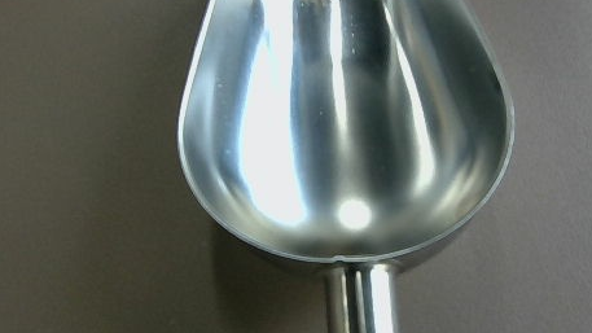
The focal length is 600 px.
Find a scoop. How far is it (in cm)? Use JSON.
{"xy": [346, 123], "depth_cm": 19.3}
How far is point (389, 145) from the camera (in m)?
0.188
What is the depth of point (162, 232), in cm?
20.5
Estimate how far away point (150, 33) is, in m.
0.231
